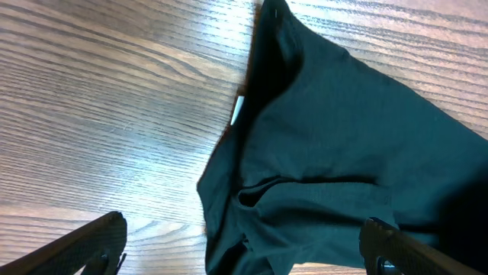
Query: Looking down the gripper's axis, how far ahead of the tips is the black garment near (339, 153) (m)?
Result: 0.133 m
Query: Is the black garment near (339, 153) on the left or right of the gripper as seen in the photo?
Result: right
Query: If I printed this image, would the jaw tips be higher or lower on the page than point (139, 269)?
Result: higher
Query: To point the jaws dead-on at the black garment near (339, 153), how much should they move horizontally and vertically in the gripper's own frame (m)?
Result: right 0.090 m / down 0.043 m
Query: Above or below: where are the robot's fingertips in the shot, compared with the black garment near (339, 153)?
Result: below
